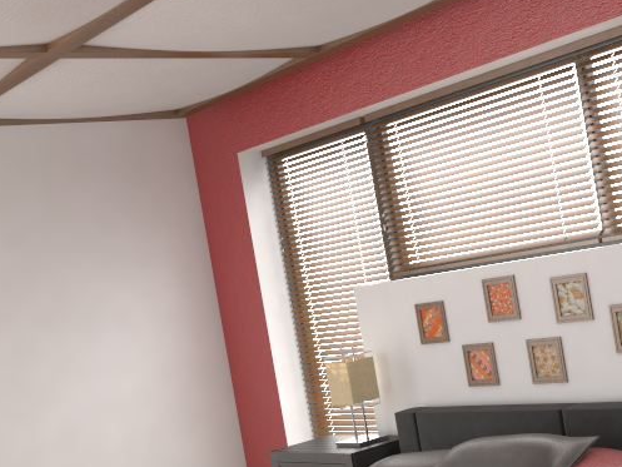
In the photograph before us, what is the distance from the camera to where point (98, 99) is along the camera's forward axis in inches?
220

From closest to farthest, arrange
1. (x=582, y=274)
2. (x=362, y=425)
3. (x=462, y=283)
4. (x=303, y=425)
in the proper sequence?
(x=582, y=274), (x=462, y=283), (x=362, y=425), (x=303, y=425)

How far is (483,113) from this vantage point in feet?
17.4

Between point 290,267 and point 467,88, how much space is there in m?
1.82

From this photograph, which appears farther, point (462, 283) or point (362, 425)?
point (362, 425)

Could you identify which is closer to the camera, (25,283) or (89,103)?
(89,103)

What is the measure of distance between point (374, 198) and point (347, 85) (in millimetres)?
633

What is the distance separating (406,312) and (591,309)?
1177 mm

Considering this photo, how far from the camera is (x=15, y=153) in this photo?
6.44 m

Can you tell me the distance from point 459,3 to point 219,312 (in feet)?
9.15

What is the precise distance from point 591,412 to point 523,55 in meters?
1.64

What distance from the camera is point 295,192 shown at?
6690 mm

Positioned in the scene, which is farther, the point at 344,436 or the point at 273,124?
the point at 273,124

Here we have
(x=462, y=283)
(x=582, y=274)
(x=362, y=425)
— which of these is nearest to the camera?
(x=582, y=274)

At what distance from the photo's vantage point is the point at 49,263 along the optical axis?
21.2ft

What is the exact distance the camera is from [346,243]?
6290mm

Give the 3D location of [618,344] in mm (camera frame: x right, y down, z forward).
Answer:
(1259, 454, 4448)

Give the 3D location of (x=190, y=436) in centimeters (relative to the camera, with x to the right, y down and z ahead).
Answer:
(-74, 125, 682)

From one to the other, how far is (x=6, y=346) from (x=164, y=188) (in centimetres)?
139

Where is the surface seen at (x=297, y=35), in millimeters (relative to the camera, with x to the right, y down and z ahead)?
(-56, -863, 4945)

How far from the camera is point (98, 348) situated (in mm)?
6553

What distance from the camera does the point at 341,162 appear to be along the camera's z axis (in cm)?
624

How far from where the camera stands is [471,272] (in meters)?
5.10
